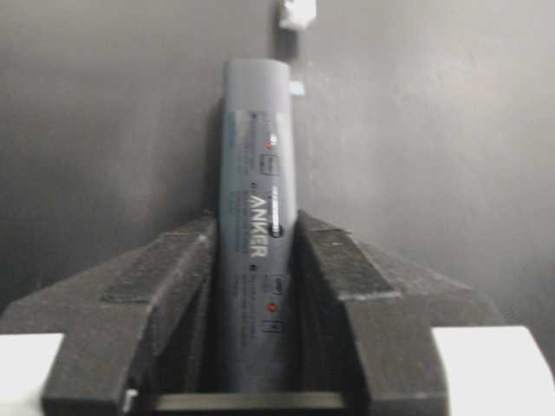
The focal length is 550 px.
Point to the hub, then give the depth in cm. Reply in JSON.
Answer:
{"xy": [257, 226], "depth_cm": 14.9}

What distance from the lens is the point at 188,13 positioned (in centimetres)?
17.3

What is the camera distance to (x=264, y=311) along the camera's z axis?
142 millimetres

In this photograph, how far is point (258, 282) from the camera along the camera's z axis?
0.474 ft

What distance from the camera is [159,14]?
17.1 cm
